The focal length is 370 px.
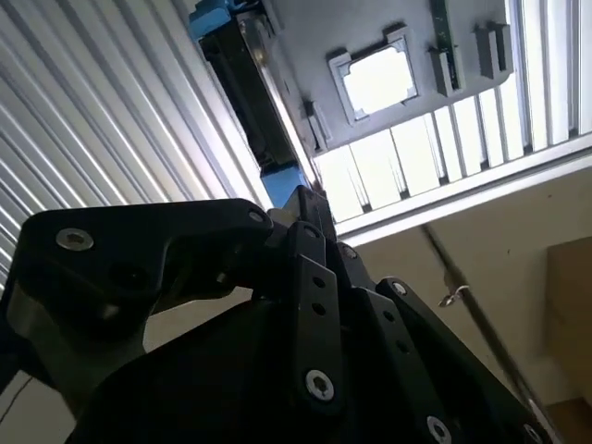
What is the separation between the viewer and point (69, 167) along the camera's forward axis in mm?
343

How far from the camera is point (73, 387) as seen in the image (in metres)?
0.062

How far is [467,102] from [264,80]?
22.8 centimetres

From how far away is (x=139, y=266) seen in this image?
73 mm

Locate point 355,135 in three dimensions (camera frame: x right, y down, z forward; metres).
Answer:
(0.053, -0.075, 0.320)

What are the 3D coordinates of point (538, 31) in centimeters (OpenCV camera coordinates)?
(19.2, -15.0, 28.6)

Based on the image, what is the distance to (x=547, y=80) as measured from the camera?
0.306 metres

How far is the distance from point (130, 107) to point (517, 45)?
1.064ft

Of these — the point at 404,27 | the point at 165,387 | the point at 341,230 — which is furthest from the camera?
the point at 341,230

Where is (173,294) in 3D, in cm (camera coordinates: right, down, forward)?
(-3.2, 1.9, 9.5)

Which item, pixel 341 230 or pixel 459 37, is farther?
pixel 341 230

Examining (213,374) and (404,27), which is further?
(404,27)

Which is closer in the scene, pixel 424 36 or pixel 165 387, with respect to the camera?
pixel 165 387

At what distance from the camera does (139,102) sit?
0.311 meters

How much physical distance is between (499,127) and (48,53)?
1.264ft

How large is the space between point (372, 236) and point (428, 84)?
0.509ft

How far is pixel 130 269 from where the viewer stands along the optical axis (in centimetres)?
7.2

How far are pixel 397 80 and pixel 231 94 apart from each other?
0.170m

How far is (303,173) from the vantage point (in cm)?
18.2

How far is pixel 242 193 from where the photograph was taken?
0.360m

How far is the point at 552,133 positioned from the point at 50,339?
39.6cm

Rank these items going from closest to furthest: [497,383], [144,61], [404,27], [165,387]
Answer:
1. [165,387]
2. [497,383]
3. [404,27]
4. [144,61]

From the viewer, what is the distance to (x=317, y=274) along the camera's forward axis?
0.096m
